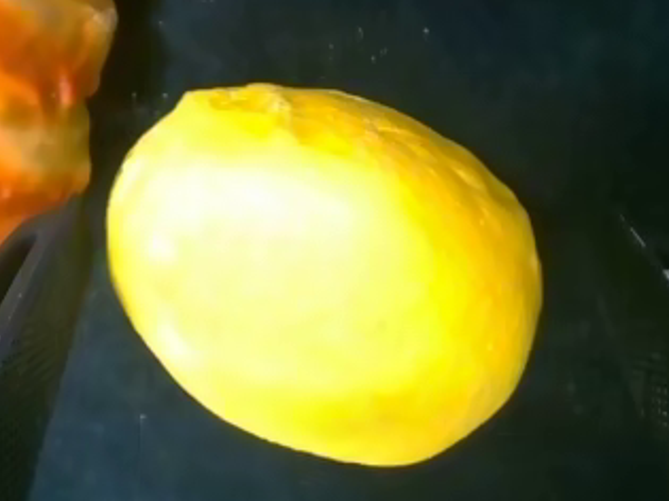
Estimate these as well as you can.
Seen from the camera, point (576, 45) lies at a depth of 14.0 centimeters.
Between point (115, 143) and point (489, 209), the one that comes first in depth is point (489, 209).
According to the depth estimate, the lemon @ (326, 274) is 10.3 centimeters from the camera.
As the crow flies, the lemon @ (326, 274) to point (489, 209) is 3.0 centimeters.
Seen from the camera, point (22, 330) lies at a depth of 9.2 centimeters.
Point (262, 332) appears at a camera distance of 10.7 centimeters.
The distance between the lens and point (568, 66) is 14.1 centimeters.
